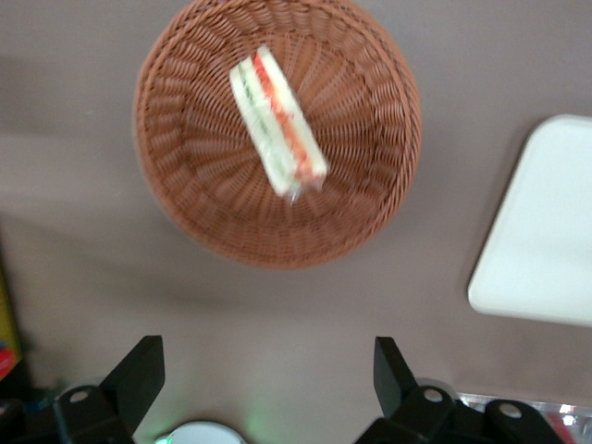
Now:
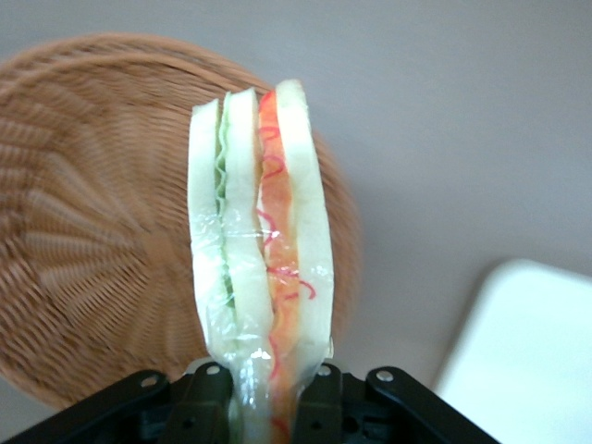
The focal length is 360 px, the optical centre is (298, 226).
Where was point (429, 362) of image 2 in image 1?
[484, 210]
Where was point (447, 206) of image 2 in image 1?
[492, 78]
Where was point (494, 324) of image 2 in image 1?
[538, 173]
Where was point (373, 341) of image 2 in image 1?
[437, 198]
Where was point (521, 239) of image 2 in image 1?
[560, 97]
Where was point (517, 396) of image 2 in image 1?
[560, 232]
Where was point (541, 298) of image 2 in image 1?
[580, 147]
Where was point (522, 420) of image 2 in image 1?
[565, 252]
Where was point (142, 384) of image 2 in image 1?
on the gripper
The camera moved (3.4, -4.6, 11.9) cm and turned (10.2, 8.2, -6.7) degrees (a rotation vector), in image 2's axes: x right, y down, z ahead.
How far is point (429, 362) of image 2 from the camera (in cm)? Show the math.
Match in image 1: (484, 210)
Lens distortion: small
Corrected for the turn = (484, 210) rotated by (-10.2, -8.2, 6.7) degrees = (422, 291)
Shift in y = 291 - 362 = -71 px
Pixels from centre = 291 - 226 = 65 px
Depth = (focal length * move down - pixels from centre * move ahead) / shift = (360 * (-4.6) - 65 * 11.9) / (-71) = (-1656 - 773.5) / (-71) = -2429.5 / (-71) = 34.2 cm
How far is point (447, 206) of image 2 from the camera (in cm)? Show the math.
Match in image 1: (492, 78)
Lens distortion: small
Corrected for the turn = (492, 78) rotated by (-10.2, -8.2, 6.7) degrees = (433, 173)
Shift in y = 173 - 206 = -33 px
Pixels from centre = 173 - 226 = -53 px
Depth = (focal length * move down - pixels from centre * move ahead) / shift = (360 * (-4.6) - (-53) * 11.9) / (-33) = (-1656 - (-630.7)) / (-33) = -1025.3 / (-33) = 31.1 cm
